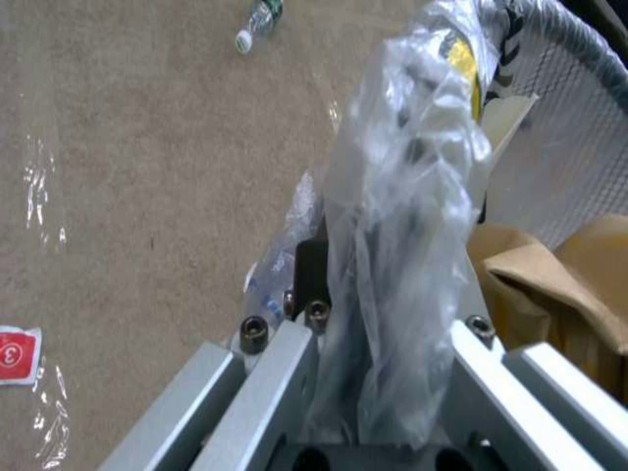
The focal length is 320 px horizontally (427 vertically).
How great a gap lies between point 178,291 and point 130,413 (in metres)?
0.13

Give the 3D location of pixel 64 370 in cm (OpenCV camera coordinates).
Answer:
(-29.8, 12.3, 37.5)

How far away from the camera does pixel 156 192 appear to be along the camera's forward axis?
19.74 inches

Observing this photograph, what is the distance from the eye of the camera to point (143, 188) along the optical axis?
495 mm

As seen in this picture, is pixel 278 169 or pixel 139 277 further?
pixel 278 169

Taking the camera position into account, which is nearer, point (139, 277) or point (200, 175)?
point (139, 277)

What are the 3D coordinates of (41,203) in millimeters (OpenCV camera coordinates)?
(-371, -30, 429)

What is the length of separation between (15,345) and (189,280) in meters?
0.20

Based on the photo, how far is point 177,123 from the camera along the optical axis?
565 mm

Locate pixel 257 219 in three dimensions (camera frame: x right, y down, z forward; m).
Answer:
(-0.100, -0.018, 0.560)

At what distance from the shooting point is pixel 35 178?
0.44 meters

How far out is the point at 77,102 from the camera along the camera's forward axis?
50.3cm

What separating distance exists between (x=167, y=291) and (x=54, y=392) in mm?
148

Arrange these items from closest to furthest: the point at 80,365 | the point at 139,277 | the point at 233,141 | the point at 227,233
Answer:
the point at 80,365, the point at 139,277, the point at 227,233, the point at 233,141

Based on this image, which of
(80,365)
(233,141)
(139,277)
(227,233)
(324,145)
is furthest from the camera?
(324,145)

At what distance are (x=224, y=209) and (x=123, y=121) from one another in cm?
19.6

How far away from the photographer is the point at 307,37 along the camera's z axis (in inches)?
32.19

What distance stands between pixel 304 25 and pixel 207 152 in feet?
1.41

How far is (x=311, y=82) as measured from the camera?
2.483 ft

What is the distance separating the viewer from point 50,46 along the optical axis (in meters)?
0.52

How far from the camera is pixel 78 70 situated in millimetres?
523

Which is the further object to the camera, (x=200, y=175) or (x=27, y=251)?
(x=200, y=175)

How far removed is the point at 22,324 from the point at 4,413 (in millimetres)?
73
